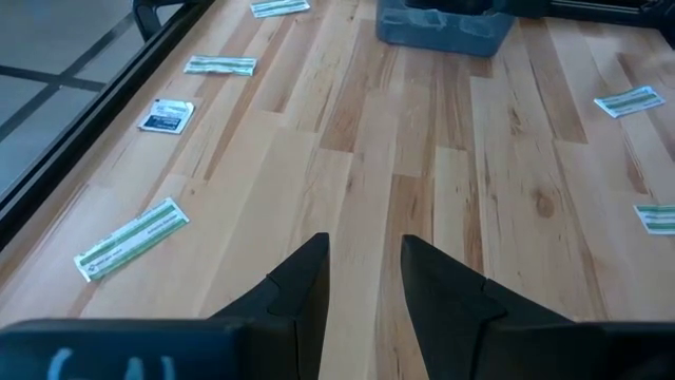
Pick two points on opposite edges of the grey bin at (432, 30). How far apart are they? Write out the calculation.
Physical span: about 17.9 cm
Opposite edges: (377, 19), (504, 36)
Apparent span = sqrt((504 - 377)^2 + (36 - 19)^2) = 128 px
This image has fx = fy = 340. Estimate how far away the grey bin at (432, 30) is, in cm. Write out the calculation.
Distance from the camera = focal length * physical span / apparent span = 340 * 17.9 / 128 = 47.5 cm
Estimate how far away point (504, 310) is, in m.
0.061
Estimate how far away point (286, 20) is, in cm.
53.9
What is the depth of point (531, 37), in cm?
53.7
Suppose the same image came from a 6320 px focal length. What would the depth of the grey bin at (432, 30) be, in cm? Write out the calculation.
Distance from the camera = focal length * physical span / apparent span = 6320 * 17.9 / 128 = 883.8 cm
